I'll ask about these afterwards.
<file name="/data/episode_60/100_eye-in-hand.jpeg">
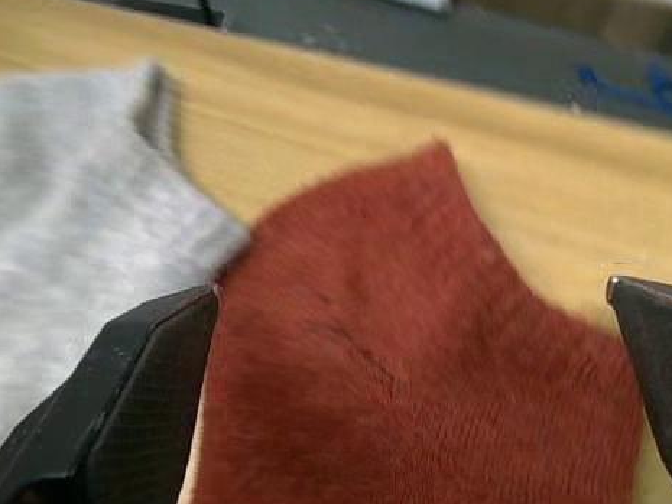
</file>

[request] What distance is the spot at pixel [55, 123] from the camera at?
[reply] 160 mm
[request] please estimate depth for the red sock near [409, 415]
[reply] 107 mm
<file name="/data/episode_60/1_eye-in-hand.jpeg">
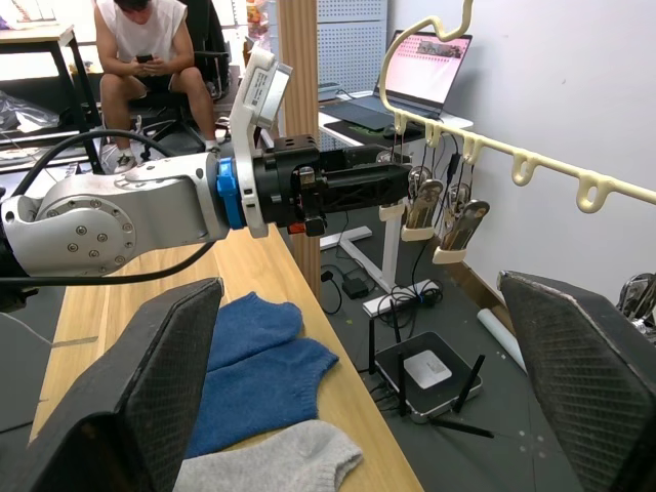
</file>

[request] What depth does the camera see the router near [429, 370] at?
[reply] 1081 mm
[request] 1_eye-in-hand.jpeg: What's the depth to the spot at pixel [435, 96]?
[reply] 1250 mm
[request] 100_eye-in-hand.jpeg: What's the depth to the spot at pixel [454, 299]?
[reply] 118 mm
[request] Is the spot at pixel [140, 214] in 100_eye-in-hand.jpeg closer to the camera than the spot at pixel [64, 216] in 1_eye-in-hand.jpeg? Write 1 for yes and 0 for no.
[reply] 1
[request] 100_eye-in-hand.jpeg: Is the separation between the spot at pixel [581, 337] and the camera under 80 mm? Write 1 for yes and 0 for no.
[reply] 0
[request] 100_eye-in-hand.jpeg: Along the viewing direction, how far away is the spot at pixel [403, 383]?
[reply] 110 mm
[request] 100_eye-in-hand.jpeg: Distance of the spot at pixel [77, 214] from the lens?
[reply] 144 mm
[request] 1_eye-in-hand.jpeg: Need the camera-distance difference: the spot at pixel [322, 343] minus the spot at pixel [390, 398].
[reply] -602 mm
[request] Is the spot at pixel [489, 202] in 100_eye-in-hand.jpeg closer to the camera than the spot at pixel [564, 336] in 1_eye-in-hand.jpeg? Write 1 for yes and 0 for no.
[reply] 0
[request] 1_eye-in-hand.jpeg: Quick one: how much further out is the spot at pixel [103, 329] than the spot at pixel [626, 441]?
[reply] 394 mm
